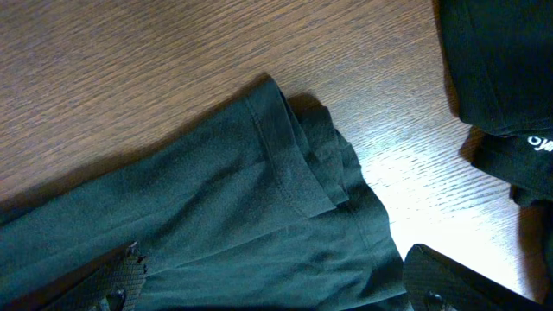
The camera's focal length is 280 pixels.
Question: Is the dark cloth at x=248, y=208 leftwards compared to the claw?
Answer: yes

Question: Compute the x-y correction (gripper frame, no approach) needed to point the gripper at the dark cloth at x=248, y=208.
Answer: left by 1.9 cm, then down by 4.9 cm

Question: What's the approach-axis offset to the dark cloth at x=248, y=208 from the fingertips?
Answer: about 9.7 cm

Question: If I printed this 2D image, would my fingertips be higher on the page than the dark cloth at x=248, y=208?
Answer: no

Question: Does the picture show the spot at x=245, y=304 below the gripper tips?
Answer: yes

